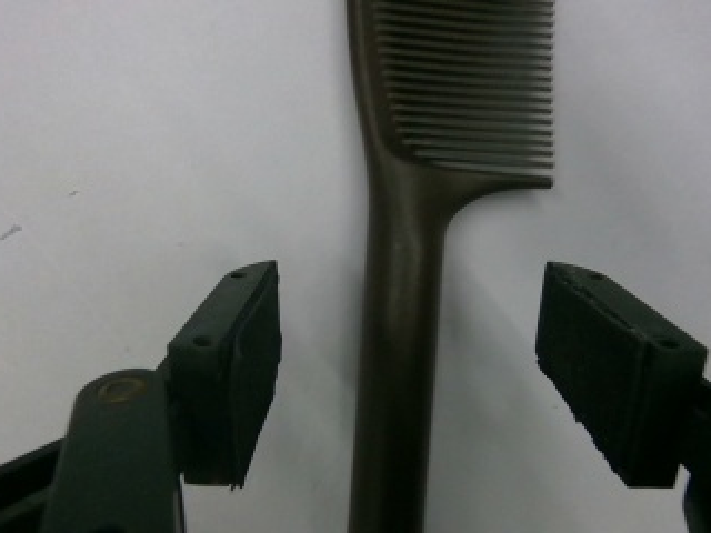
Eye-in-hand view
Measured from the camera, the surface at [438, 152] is 115 mm away.
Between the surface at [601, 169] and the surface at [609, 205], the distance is 10 mm.
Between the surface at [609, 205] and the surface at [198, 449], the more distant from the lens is the surface at [609, 205].
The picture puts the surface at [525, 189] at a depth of 126 mm.
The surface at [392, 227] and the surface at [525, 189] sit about 40 mm from each other.
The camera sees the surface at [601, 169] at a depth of 126 mm.
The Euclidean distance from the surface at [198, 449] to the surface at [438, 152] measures 82 mm.
